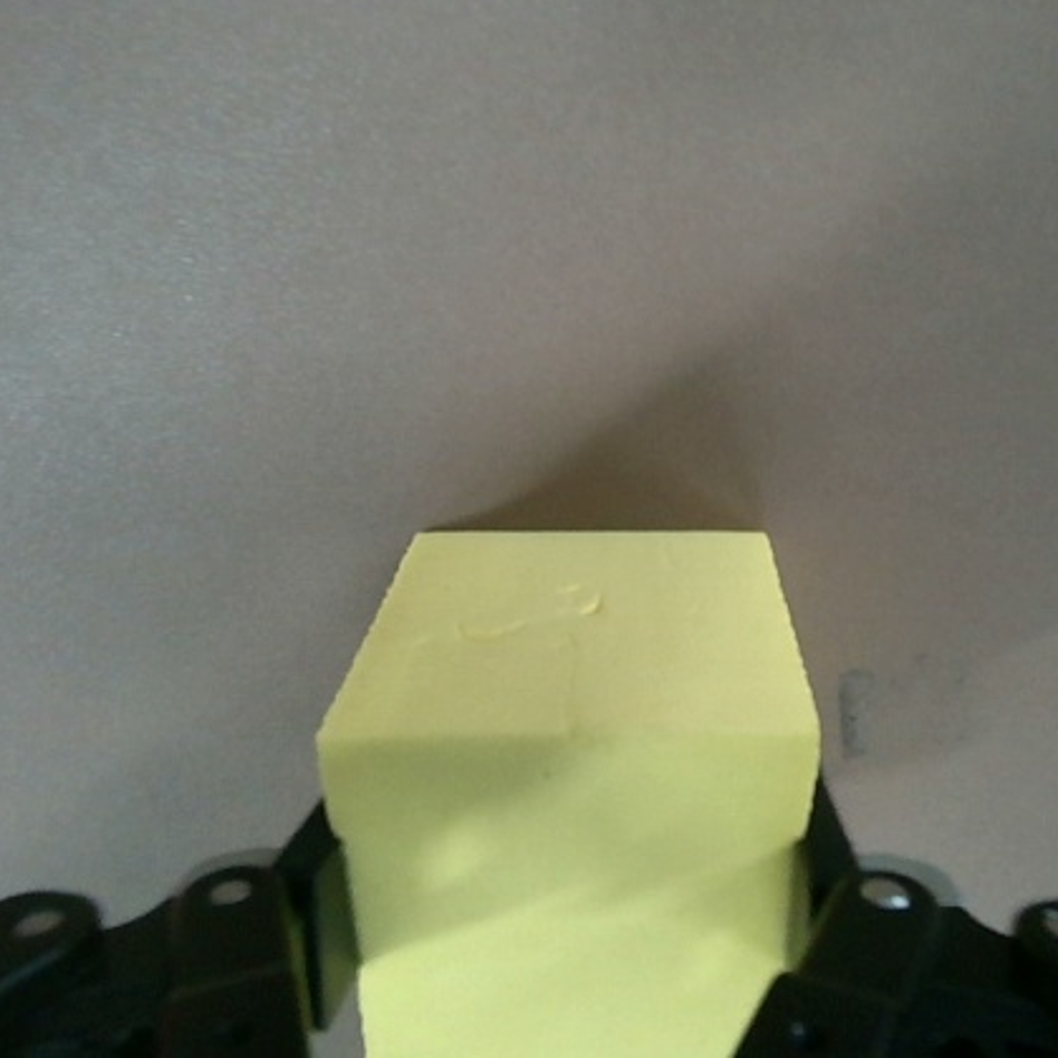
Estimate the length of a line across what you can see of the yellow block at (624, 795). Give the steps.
Actual size ≈ 6.1 cm
Endpoints: (326, 795), (809, 795)
Size in the image = 809 - 326 = 483 px
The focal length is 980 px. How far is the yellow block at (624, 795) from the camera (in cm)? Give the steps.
Depth = focal length × actual size / size in the image = 980 × 6.1 / 483 = 12.4 cm
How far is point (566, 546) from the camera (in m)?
0.16
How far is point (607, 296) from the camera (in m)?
0.16
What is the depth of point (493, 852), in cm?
12.7
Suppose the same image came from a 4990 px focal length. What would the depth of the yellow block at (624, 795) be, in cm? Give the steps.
Depth = focal length × actual size / size in the image = 4990 × 6.1 / 483 = 63.0 cm
